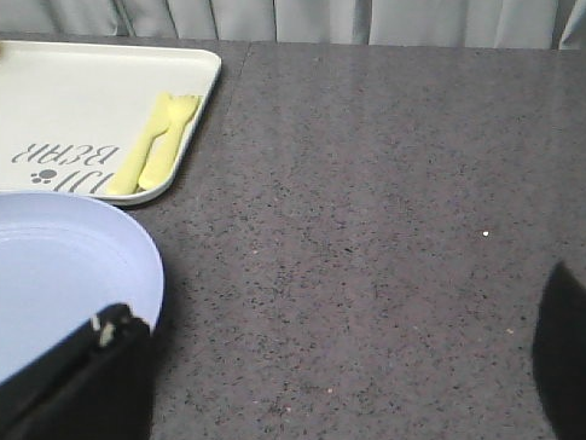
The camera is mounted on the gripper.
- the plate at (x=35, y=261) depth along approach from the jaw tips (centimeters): 27
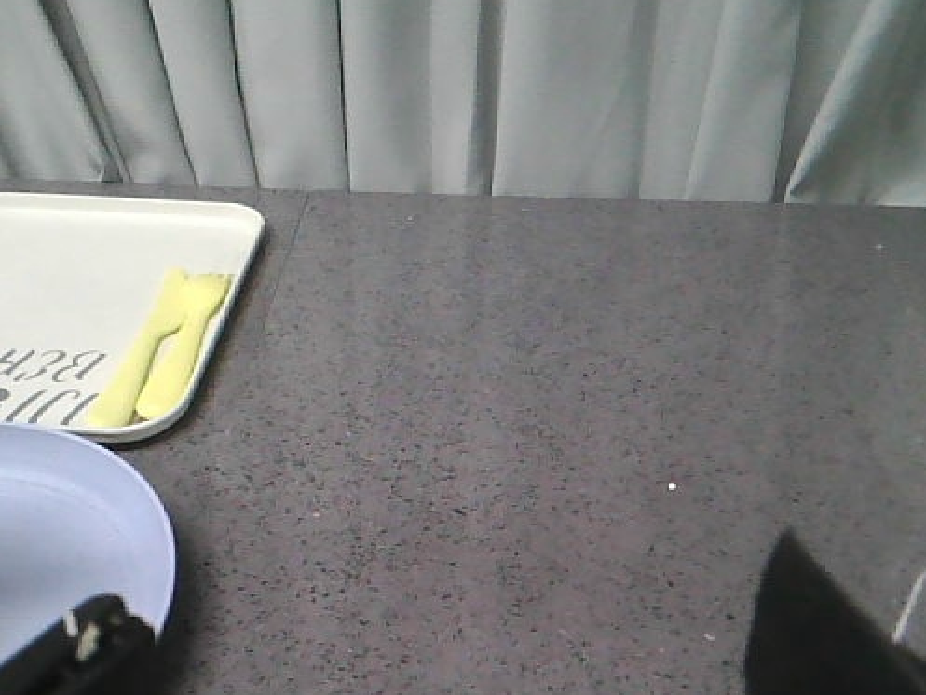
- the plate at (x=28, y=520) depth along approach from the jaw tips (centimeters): 27
